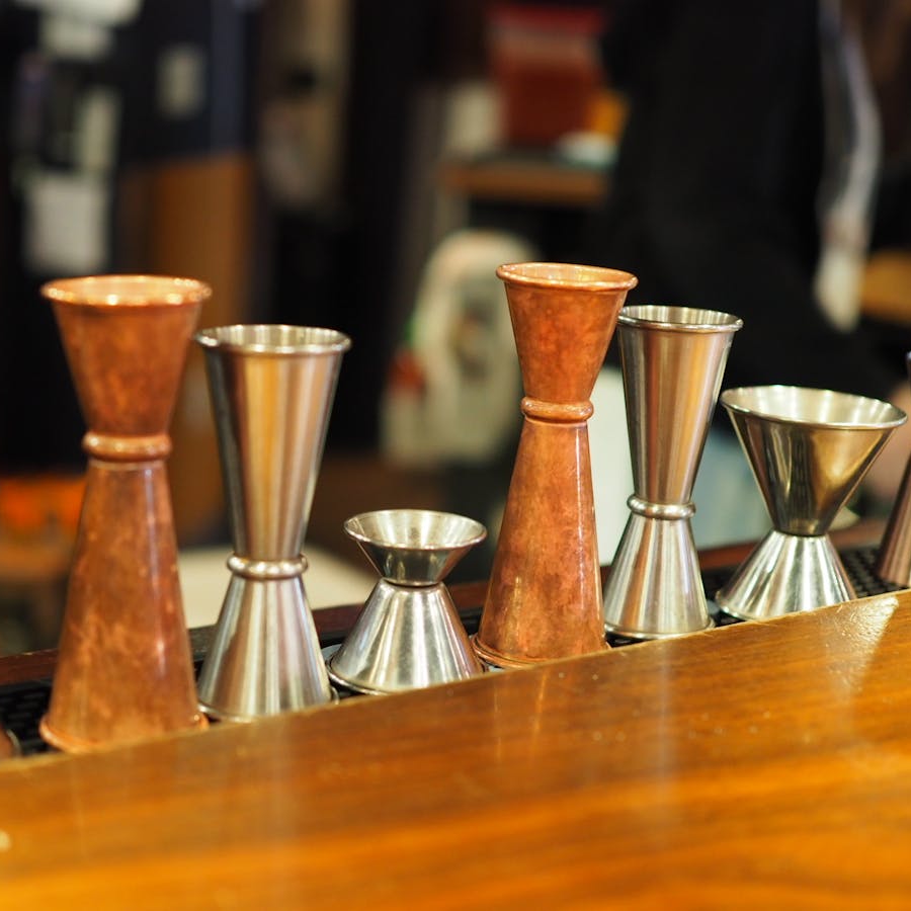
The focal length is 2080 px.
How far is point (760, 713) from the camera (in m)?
0.54
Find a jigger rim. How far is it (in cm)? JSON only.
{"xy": [808, 394], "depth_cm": 65.8}
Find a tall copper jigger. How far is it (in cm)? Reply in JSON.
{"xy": [122, 516], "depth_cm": 53.0}
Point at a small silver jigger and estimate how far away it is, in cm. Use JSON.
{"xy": [267, 511], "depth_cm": 54.1}
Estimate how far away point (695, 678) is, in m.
0.56
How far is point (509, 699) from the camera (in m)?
0.54
